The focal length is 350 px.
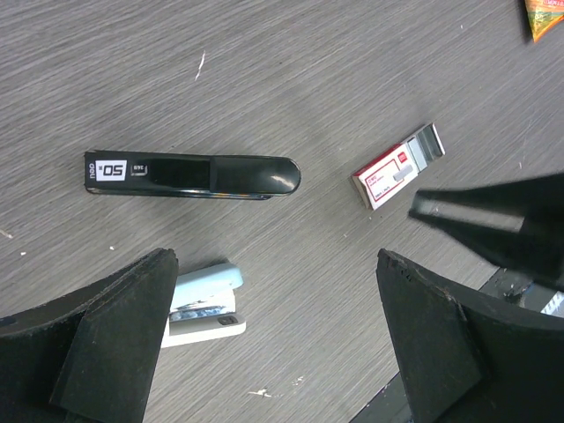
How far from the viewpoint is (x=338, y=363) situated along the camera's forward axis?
35.3cm

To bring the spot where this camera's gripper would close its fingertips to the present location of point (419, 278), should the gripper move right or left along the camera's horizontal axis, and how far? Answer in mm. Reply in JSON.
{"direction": "right", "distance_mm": 45}

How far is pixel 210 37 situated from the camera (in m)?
0.281

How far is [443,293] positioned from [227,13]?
0.930ft

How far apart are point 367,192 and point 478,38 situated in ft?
0.820

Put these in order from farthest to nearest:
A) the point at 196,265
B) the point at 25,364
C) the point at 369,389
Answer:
the point at 369,389 → the point at 196,265 → the point at 25,364

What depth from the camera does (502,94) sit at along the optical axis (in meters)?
0.429

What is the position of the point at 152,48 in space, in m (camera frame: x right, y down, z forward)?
(-0.100, -0.126, 0.263)

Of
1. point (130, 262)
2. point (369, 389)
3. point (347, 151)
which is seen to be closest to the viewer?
point (130, 262)

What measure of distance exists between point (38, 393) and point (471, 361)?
89mm

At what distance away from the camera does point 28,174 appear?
23.6 cm

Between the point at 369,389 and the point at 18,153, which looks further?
the point at 369,389

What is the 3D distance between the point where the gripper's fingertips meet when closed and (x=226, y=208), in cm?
15.4

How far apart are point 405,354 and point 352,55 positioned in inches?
11.84

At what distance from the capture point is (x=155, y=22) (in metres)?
0.263

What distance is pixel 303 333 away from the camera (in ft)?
1.093

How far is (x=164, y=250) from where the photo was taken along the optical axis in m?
0.138

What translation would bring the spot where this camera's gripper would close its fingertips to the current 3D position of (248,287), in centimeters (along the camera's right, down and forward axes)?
(-2.7, 4.8, 15.8)

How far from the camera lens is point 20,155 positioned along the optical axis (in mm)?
234

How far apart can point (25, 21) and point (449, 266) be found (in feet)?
1.494

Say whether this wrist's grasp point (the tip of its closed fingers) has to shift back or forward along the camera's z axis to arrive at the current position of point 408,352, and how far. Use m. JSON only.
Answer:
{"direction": "back", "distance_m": 0.035}

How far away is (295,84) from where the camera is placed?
1.029 ft

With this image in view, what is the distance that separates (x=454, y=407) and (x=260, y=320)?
0.242 meters

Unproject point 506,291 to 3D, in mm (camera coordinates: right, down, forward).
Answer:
(298, 104, 457)

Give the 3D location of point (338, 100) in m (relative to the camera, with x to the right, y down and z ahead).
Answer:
(0.054, -0.108, 0.333)

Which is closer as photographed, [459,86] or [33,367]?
[33,367]

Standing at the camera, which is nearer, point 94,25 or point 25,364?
point 25,364
